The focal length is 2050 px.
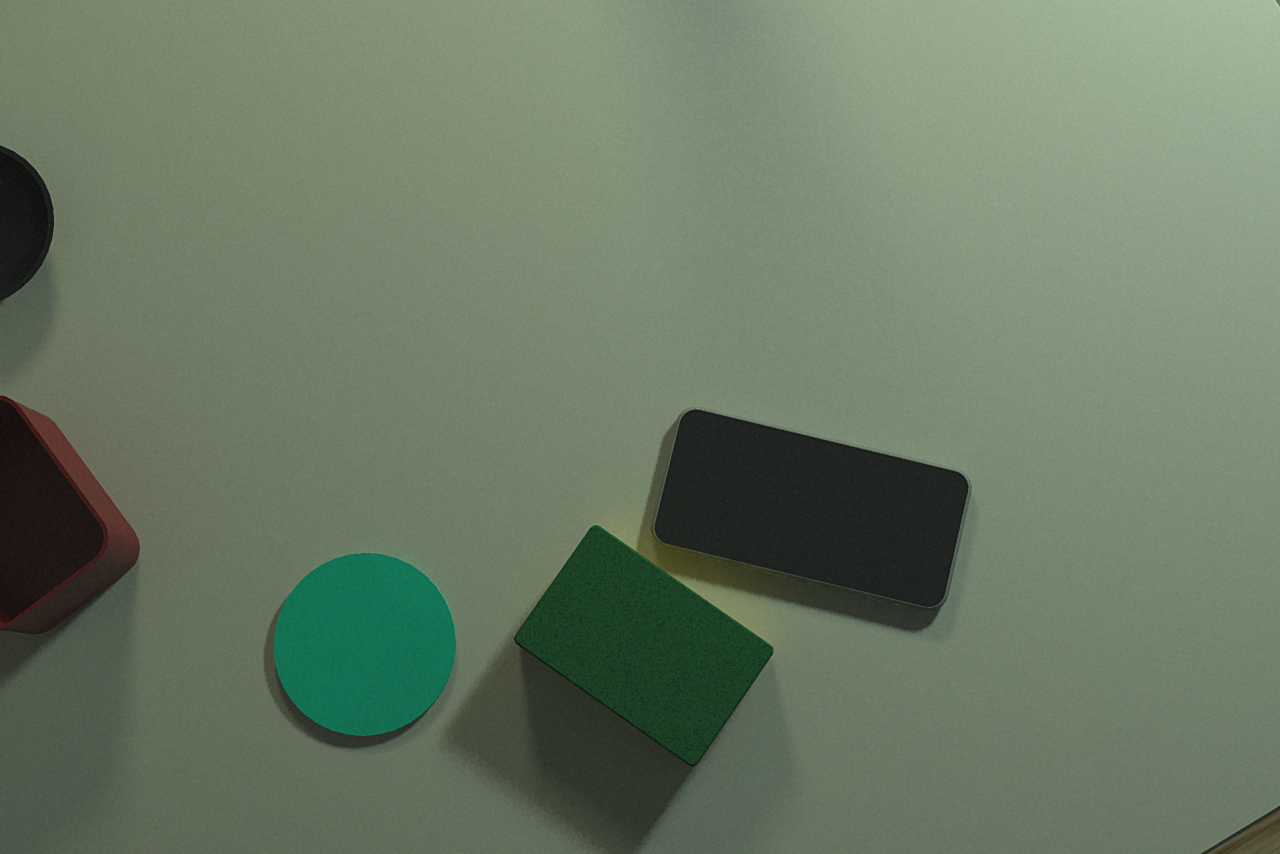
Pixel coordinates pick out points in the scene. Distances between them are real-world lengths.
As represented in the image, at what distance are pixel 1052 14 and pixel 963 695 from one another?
352 millimetres

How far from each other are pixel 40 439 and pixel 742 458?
0.338 metres

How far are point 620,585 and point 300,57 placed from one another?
0.322 m

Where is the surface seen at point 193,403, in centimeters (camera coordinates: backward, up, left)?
(-103.0, 1.2, 22.5)

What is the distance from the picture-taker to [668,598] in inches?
38.66

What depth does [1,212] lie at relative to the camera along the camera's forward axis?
104.1cm

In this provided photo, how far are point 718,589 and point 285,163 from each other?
31.0cm

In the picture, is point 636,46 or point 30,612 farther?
point 636,46

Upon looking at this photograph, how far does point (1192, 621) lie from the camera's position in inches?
39.69

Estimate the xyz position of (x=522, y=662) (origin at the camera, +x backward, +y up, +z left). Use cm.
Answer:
(-101.0, -11.6, 5.8)

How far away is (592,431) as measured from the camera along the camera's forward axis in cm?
102.5

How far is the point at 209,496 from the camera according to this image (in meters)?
1.023

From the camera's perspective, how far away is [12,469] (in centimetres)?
102.4

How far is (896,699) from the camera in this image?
1.005 meters

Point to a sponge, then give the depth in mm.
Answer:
(644, 645), 979 mm

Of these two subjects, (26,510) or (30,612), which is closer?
(30,612)

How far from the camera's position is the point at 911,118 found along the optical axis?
3.431ft
